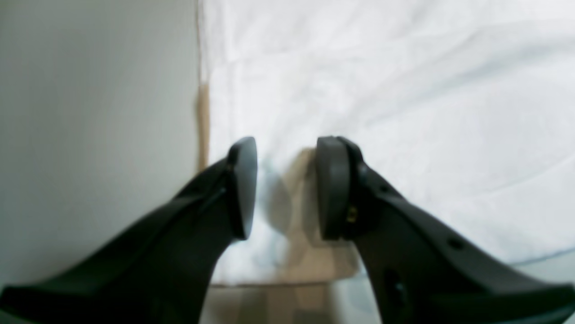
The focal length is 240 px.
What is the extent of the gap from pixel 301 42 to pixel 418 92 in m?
0.077

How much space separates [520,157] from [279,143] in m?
0.133

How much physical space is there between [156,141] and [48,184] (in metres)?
0.076

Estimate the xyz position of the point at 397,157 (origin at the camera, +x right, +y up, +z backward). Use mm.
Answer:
(59, 4, -138)

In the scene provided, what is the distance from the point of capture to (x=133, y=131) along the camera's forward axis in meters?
0.143

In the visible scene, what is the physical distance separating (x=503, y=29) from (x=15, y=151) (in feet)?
1.035

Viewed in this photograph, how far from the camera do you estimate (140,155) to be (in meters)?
0.140

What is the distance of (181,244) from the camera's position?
0.225 ft

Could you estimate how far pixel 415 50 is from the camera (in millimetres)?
146

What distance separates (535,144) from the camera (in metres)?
0.131

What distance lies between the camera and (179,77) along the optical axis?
5.78 inches

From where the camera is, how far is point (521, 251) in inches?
4.86

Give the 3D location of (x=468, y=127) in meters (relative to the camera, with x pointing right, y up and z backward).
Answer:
(0.101, 0.021, -0.139)

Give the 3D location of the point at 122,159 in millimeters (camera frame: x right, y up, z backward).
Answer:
(-99, 3, -142)

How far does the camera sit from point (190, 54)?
149mm

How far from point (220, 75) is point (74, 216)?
0.119 meters

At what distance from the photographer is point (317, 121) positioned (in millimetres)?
141

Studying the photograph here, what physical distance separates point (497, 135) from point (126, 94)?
0.220 m
